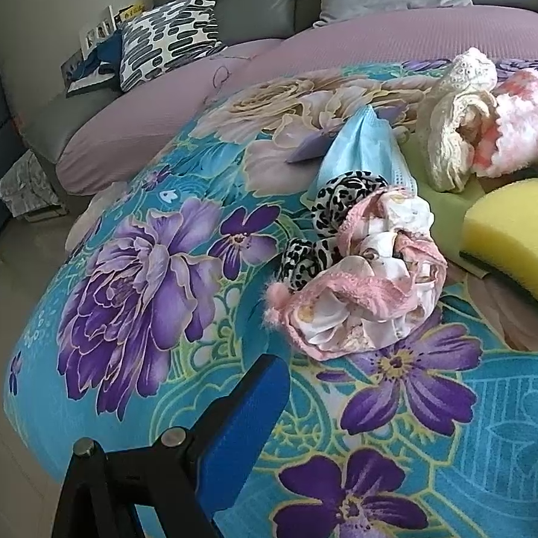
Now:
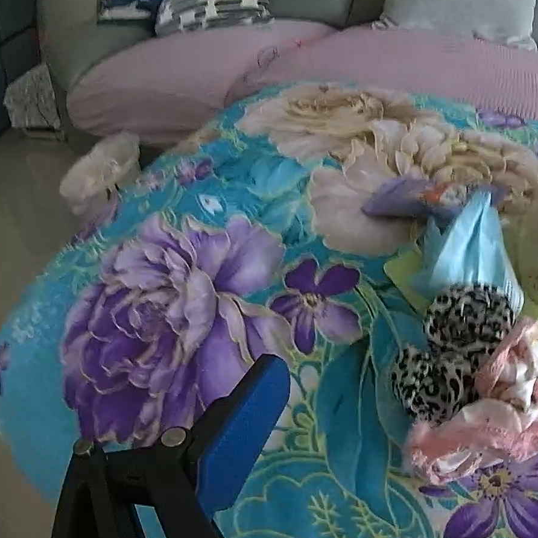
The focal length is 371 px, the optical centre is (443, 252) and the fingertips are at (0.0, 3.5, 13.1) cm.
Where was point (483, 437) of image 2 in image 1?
[324, 282]
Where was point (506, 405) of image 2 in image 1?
[358, 257]
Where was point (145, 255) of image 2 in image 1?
[118, 247]
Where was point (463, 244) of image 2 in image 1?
[345, 149]
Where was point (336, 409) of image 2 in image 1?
[250, 316]
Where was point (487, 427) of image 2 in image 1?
[332, 277]
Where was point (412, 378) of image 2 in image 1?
[288, 258]
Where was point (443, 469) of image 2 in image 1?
[308, 332]
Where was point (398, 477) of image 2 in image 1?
[298, 367]
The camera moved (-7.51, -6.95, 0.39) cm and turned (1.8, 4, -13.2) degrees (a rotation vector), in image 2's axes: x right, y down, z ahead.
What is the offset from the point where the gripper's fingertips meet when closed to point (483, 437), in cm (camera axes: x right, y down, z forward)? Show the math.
Same point in image 1: (324, 282)
Lens distortion: large, but it mostly cancels out here
Corrected for the turn = (324, 282) rotated by (-1.8, -4, 13.2) degrees = (289, 263)
Parallax in x = 289 - 483 = -194 px
Pixels from centre = 289 - 443 = -154 px
Depth = (focal length * move right - pixels from centre * move ahead) / parallax = (371 * (-7.51) - (-154) * 0.39) / (-194) = (-2786.21 - (-60.06)) / (-194) = -2726.15 / (-194) = 14.1 cm
Right of the camera: about 1.7 cm
Down from the camera: about 7.7 cm
From the fingertips = (right, down, depth) - fingertips = (1.7, 7.7, 14.1) - (0.0, 3.5, 13.1) = (1.7, 4.2, 1.0) cm
Is that point where the fingertips would close? no
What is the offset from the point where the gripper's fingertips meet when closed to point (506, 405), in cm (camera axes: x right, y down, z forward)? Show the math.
Same point in image 1: (358, 257)
Lens distortion: large, but it mostly cancels out here
Corrected for the turn = (358, 257) rotated by (-1.8, -4, 13.2) degrees = (330, 246)
Parallax in x = 330 - 506 = -176 px
Pixels from centre = 330 - 443 = -113 px
Depth = (focal length * move right - pixels from centre * move ahead) / parallax = (371 * (-7.51) - (-113) * 0.39) / (-176) = (-2786.21 - (-44.07)) / (-176) = -2742.14 / (-176) = 15.6 cm
Right of the camera: about 2.8 cm
Down from the camera: about 6.9 cm
From the fingertips = (right, down, depth) - fingertips = (2.8, 6.9, 15.6) - (0.0, 3.5, 13.1) = (2.8, 3.4, 2.5) cm
Is that point where the fingertips would close? no
